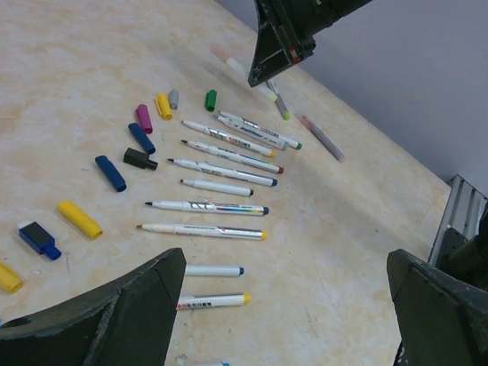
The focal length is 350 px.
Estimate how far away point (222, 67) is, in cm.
58.5
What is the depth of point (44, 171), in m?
0.32
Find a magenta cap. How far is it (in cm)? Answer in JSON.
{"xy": [142, 115], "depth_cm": 41.1}
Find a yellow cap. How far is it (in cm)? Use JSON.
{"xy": [68, 208], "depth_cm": 29.6}
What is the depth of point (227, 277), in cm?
33.5
